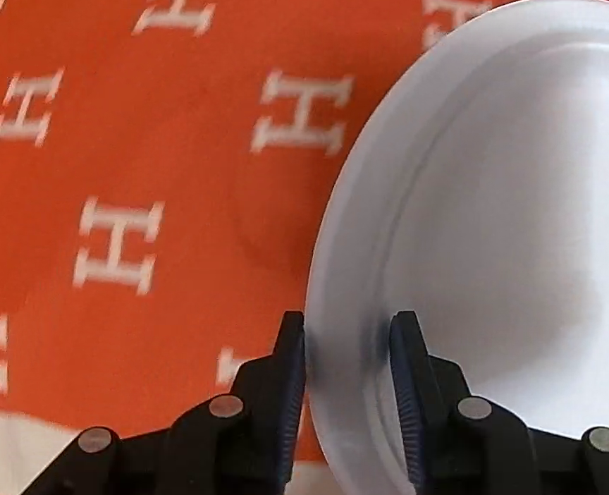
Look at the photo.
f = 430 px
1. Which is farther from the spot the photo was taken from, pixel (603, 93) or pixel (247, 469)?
pixel (603, 93)
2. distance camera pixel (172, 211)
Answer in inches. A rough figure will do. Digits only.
9
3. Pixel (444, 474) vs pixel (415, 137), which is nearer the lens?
pixel (444, 474)
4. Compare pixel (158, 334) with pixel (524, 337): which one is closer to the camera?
pixel (524, 337)
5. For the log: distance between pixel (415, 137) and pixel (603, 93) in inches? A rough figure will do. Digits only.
3
